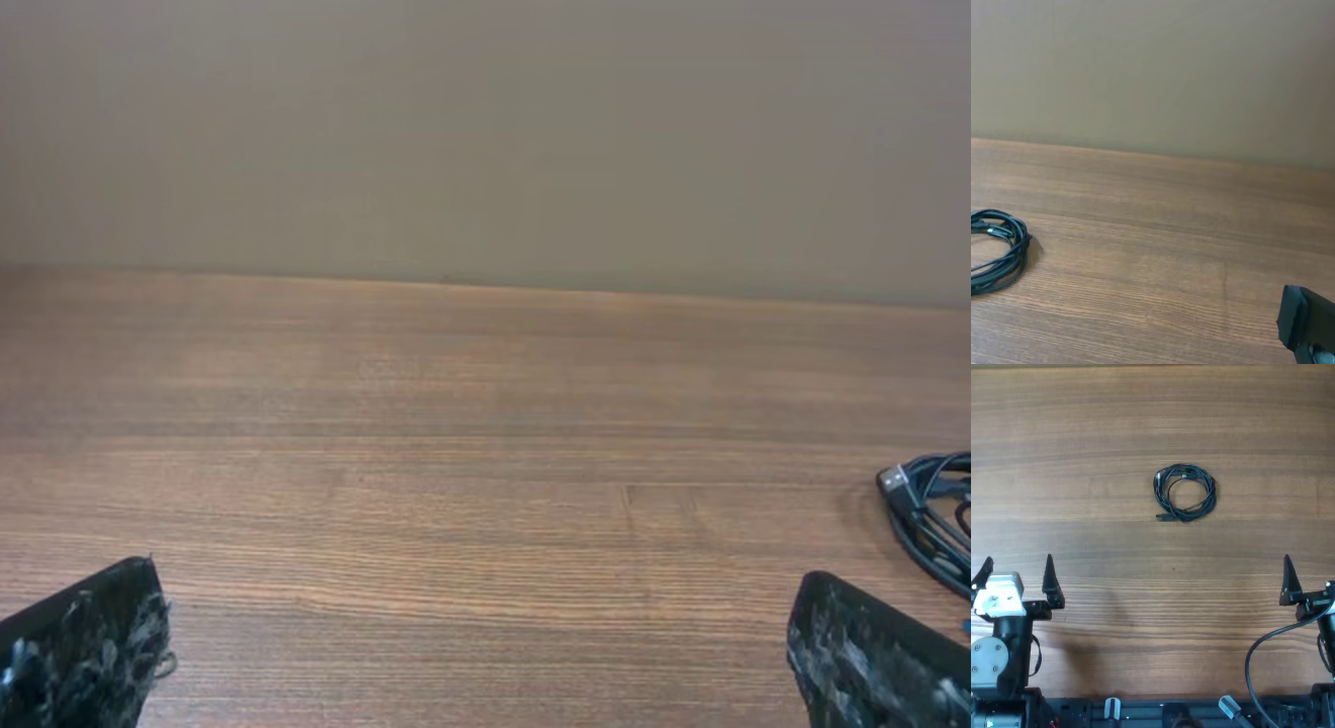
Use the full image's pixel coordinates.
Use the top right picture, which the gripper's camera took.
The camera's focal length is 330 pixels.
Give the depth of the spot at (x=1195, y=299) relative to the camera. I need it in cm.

33.2 centimeters

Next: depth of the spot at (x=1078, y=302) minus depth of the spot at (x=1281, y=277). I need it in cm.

-5.6 centimeters

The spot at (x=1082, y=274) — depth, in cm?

34.7 centimeters

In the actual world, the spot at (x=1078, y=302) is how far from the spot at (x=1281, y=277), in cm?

22.1 centimeters

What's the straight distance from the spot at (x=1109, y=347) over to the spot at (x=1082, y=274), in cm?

9.0 centimeters

